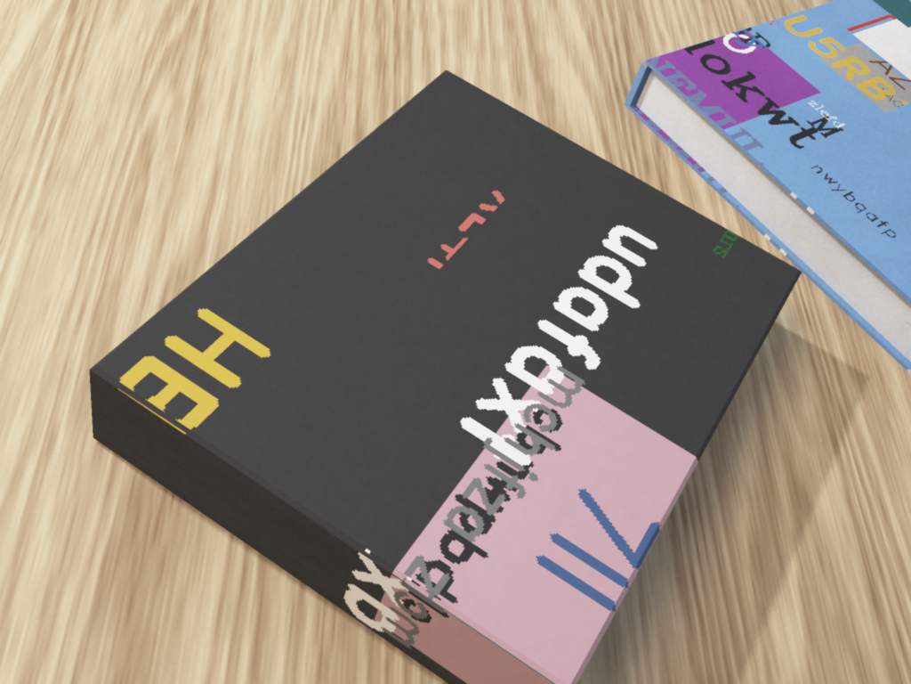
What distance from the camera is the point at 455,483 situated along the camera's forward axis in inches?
7.00

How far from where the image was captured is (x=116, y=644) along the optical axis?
0.171m

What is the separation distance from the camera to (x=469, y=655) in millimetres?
169

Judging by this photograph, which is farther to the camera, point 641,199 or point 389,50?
point 389,50

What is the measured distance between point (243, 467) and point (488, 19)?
17.9cm

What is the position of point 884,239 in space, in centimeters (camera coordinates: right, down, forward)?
(10.2, -2.4, 25.6)

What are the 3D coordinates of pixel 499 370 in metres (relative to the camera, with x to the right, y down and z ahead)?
(0.008, 0.005, 0.195)

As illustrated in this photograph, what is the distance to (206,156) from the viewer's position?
24.4cm

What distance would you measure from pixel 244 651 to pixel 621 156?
0.162 meters

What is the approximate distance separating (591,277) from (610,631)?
0.069 meters

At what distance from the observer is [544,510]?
0.178 m

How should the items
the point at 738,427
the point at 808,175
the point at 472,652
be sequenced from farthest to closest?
the point at 808,175, the point at 738,427, the point at 472,652

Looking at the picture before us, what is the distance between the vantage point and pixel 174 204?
0.764 feet

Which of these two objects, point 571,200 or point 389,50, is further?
point 389,50

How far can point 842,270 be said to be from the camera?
25.8 centimetres

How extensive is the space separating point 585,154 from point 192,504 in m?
0.115

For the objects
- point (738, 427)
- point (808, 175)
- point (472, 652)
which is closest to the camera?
point (472, 652)

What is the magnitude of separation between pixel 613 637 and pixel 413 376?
58 millimetres

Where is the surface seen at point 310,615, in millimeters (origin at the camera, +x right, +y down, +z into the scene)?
(-24, 46, 181)

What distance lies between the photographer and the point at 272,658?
0.175m

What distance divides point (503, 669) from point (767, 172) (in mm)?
150

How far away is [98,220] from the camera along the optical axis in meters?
0.225

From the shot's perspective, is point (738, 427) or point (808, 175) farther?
point (808, 175)
